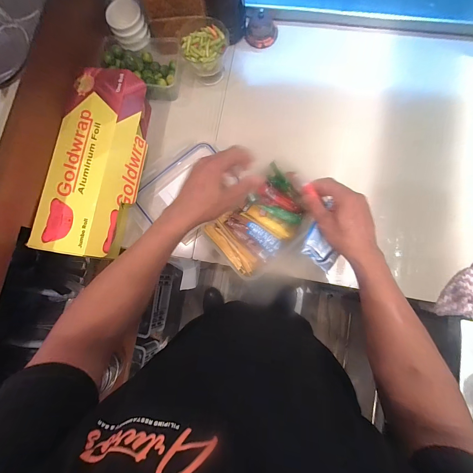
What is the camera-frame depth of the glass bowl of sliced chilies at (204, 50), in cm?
55.3
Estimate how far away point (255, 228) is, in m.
0.432
